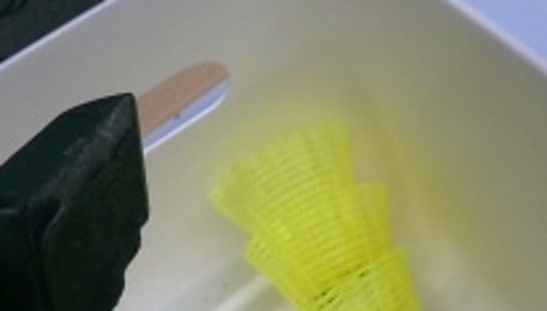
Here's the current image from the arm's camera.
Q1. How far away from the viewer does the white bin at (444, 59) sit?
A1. around 16.4 centimetres

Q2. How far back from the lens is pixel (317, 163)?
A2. around 23.2 centimetres

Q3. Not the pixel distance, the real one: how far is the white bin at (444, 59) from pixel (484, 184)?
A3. around 5.4 centimetres

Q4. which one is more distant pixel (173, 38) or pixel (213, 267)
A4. pixel (213, 267)

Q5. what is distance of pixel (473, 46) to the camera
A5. around 14.6 centimetres

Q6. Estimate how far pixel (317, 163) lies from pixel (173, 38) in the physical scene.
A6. around 7.7 centimetres

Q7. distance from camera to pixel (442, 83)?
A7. around 17.5 centimetres

